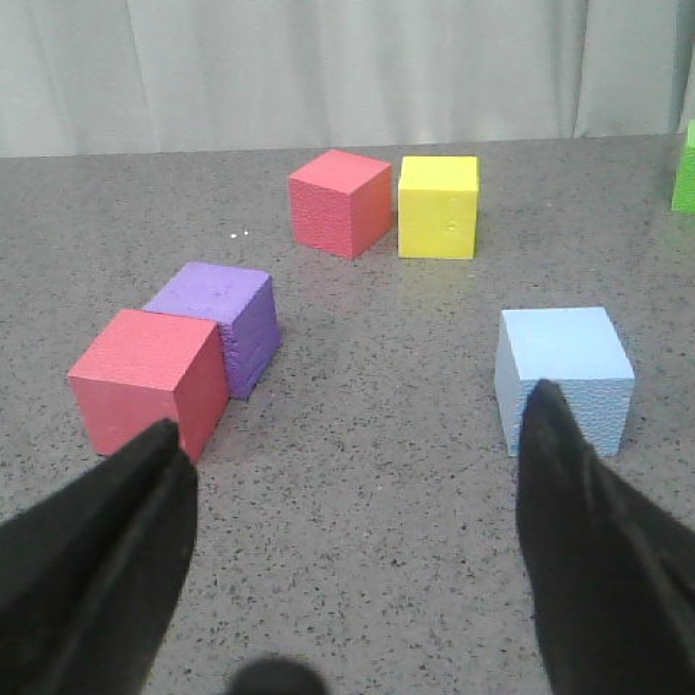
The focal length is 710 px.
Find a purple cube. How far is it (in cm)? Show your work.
Location: (233, 297)
Edges: (183, 268), (271, 356)
Apparent size = sqrt((271 - 183)^2 + (356 - 268)^2) = 124 px
True size: about 8.0 cm
Distance from the camera = focal length * true size / apparent size = 710 * 8.0 / 124 = 45.8 cm
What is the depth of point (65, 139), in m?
0.751
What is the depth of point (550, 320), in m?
0.402
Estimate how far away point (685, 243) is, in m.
0.577
